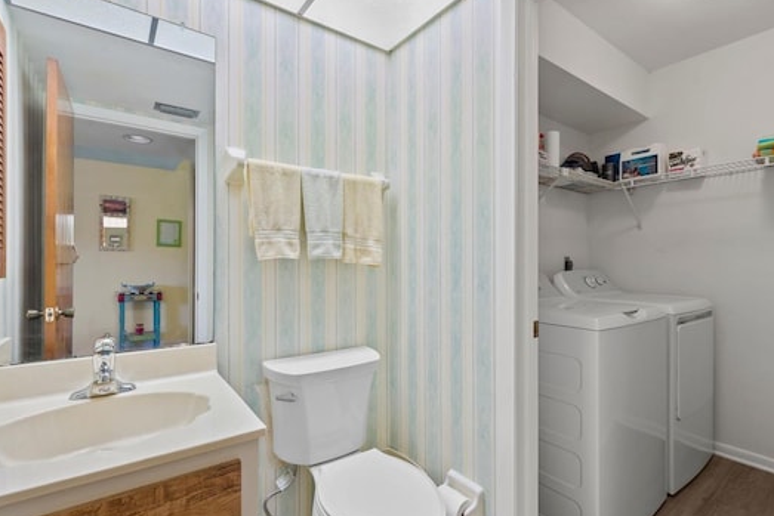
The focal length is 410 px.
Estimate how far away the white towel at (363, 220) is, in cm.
167.4
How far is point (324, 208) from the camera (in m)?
1.573
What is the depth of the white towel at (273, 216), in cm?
146.2
